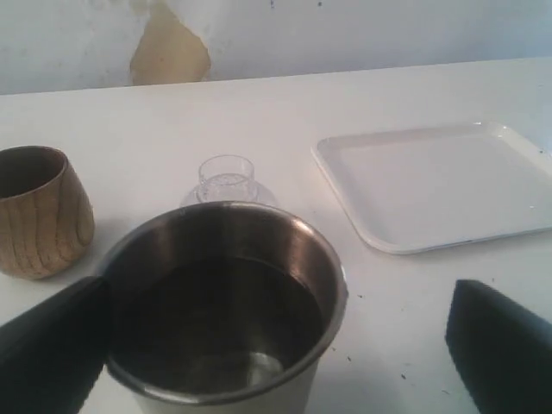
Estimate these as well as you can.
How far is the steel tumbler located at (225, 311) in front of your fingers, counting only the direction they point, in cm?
6.1 cm
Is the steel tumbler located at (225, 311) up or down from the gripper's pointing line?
down
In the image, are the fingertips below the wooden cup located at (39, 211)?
yes
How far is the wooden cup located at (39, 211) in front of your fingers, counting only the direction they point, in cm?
15.0 cm
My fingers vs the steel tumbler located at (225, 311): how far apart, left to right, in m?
0.024 m to the left
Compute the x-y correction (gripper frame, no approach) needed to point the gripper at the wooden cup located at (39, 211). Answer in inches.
6.0 in to the left; 1.5 in down
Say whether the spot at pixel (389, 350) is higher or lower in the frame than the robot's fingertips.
lower
